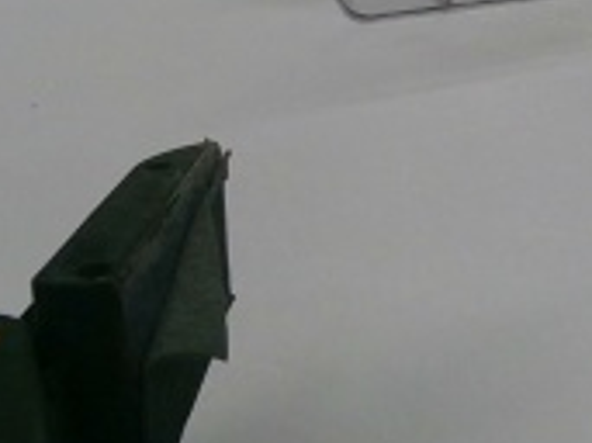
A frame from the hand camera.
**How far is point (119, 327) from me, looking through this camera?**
about 70 millimetres

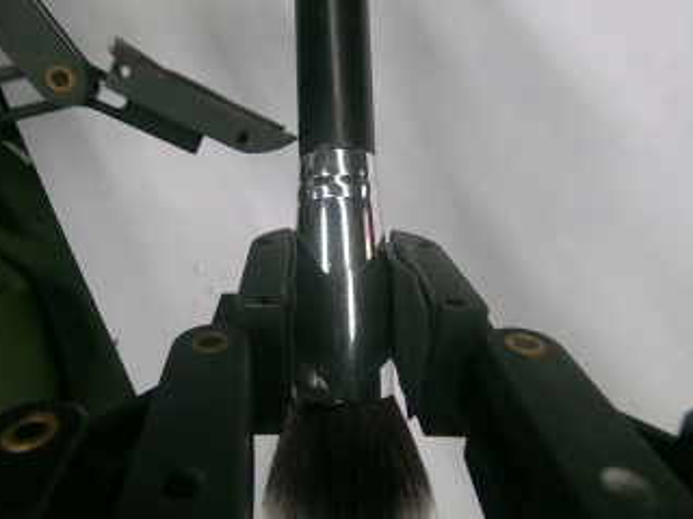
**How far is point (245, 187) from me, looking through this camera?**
about 211 millimetres

